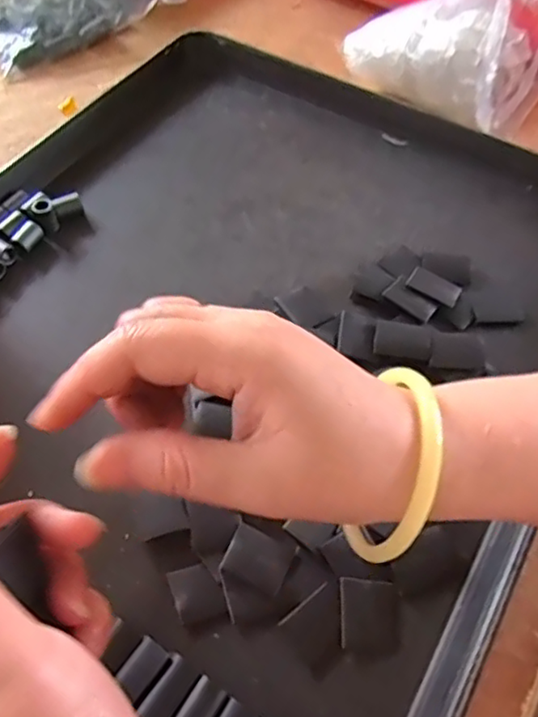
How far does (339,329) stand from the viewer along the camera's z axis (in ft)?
1.25

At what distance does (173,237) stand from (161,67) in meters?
0.18

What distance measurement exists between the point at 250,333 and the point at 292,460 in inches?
1.62

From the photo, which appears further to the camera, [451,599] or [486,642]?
[451,599]

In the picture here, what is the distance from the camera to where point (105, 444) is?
0.19 meters

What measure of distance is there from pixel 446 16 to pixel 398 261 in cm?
19.4

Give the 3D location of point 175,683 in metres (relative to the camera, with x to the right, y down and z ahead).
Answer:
(-0.040, 0.139, 0.254)

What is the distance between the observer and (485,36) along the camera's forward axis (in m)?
0.44

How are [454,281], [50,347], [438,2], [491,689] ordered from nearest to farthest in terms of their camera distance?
[491,689]
[50,347]
[454,281]
[438,2]

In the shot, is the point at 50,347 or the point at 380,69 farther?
the point at 380,69

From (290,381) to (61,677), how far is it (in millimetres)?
103

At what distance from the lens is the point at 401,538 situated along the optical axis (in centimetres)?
20.8

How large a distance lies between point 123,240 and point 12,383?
128 mm

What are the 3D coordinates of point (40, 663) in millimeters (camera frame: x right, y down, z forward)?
(-58, 77, 148)

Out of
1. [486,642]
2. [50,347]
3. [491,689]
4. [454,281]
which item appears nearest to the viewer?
[486,642]

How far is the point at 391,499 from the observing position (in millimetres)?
203

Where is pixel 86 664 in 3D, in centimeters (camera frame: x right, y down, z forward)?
(-5.0, 8.3, 16.0)

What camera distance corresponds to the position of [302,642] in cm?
28.0

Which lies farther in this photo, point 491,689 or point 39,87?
point 39,87

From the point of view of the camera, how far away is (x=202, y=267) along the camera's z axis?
40.8cm

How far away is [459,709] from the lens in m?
0.25

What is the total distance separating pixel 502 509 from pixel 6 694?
170 mm

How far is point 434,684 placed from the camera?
275 millimetres
